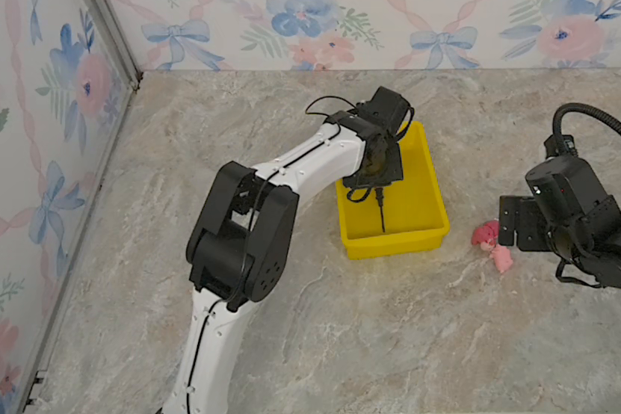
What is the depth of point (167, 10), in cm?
113.0
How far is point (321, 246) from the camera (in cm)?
97.1
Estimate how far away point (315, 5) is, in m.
1.13
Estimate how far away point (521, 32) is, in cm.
118.0
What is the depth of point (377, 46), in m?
1.21
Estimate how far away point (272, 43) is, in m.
1.20
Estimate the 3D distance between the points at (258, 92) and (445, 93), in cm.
40.0
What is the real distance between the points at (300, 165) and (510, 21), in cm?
69.3
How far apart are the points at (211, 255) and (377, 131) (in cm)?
28.3
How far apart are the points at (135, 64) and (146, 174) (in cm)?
30.1
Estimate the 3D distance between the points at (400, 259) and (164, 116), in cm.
57.5
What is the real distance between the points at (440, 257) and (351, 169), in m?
0.31
